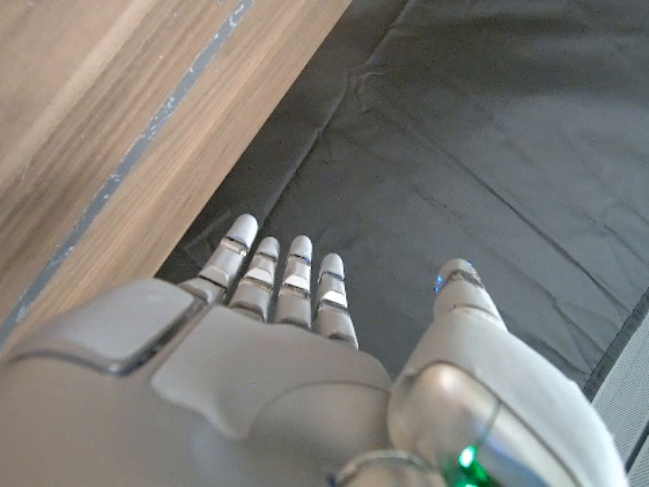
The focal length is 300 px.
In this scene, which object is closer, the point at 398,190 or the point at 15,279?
the point at 15,279

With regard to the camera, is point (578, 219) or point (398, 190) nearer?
point (398, 190)

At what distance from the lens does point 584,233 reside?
61.7 centimetres

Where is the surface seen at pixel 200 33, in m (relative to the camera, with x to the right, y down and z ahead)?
(-0.086, -0.135, 0.214)

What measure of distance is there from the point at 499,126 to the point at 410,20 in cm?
25.1

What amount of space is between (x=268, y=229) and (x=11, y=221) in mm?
357

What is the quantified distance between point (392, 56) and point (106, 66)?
52.7 centimetres

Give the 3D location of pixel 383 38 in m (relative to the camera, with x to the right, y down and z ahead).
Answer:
(0.109, -0.349, 0.567)

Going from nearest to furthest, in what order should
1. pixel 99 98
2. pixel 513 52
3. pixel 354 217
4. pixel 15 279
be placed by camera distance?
pixel 99 98, pixel 15 279, pixel 354 217, pixel 513 52

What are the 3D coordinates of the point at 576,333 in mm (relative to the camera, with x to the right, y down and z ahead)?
(532, 176, 626)

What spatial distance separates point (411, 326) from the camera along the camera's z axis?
1.843 ft

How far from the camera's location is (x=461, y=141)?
57.3 centimetres

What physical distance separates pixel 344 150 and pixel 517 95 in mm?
364

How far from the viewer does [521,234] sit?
593 millimetres

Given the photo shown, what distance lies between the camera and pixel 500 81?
0.59 meters

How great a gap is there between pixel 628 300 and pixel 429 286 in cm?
46.4

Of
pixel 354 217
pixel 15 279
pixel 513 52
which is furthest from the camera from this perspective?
pixel 513 52

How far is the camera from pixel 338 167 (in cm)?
53.5

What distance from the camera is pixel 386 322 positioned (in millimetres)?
552

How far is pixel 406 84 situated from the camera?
1.852ft

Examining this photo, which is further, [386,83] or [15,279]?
[386,83]

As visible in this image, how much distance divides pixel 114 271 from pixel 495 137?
2.133 ft

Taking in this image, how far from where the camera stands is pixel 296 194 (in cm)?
52.3
